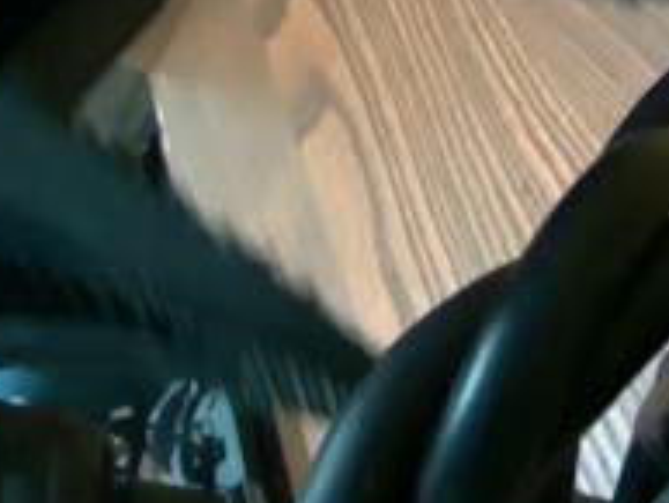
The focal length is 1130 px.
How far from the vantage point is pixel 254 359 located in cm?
10.4

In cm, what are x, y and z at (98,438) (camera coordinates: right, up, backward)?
(-10.3, -8.2, -49.1)

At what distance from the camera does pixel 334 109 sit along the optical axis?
24.63 inches

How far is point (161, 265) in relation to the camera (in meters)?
0.097

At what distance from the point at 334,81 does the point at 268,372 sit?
0.541 m

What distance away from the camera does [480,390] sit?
0.077 m

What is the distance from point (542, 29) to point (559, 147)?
60 mm

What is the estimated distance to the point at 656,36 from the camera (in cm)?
40.3

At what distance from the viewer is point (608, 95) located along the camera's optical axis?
0.417m

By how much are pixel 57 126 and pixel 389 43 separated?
50.1cm

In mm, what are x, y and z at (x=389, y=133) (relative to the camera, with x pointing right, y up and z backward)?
(27, 58, -559)

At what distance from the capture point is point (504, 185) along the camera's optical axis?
461mm

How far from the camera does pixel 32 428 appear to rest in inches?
18.46

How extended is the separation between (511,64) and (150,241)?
15.81 inches

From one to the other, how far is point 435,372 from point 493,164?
1.313 feet

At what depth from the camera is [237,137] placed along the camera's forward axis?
0.751m

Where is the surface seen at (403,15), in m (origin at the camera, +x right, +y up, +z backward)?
(0.036, 0.121, -0.584)
